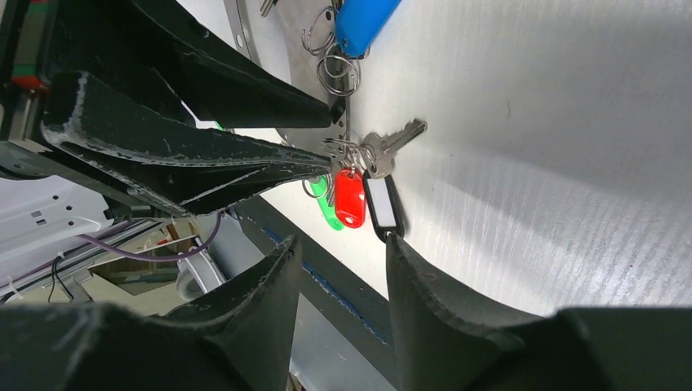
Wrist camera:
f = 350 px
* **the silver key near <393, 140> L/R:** right
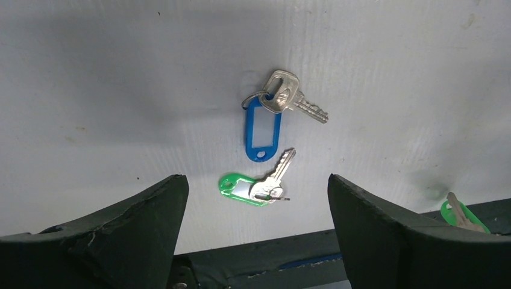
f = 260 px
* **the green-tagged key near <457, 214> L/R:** right
